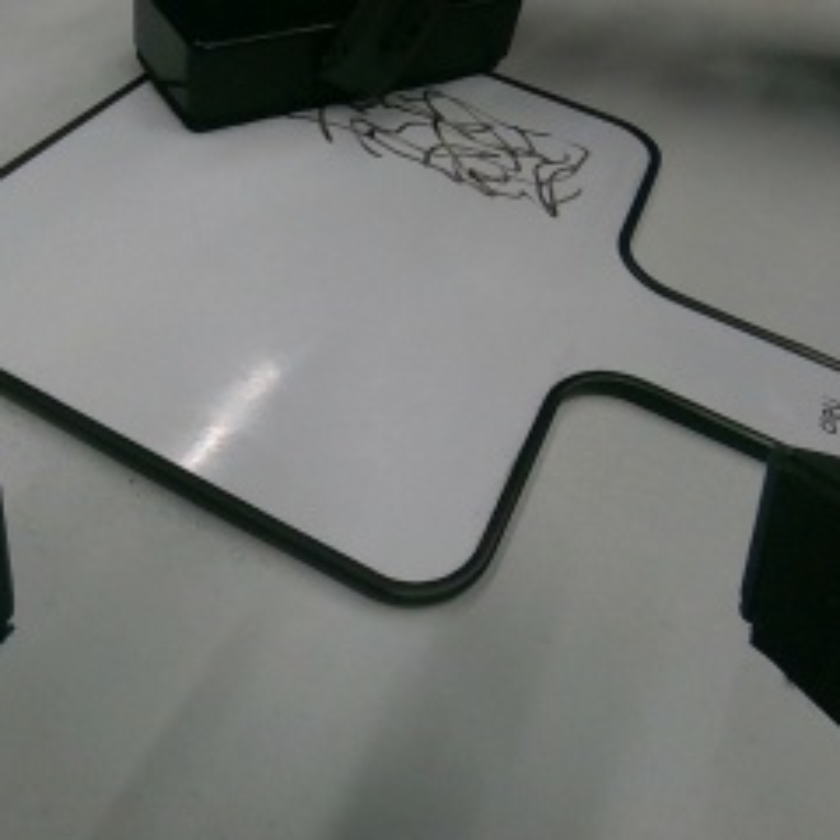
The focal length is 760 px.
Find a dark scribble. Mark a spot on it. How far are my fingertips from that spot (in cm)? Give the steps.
Where the fingertips would meet: at (373, 471), depth: about 11.4 cm
Dark scribble: at (425, 127), depth: about 24.8 cm
Ahead = object depth - fingertip depth = 24.8 - 11.4 = 13.4 cm
Right of the fingertips: about 2.9 cm
Down from the fingertips: about -10.3 cm
Straight-line distance = sqrt(ahead^2 + right^2 + down^2) = sqrt(13.4^2 + 2.9^2 + (-10.3)^2) = 17.1 cm
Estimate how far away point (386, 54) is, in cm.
23.2
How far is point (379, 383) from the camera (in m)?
0.180
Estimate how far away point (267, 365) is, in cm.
18.0
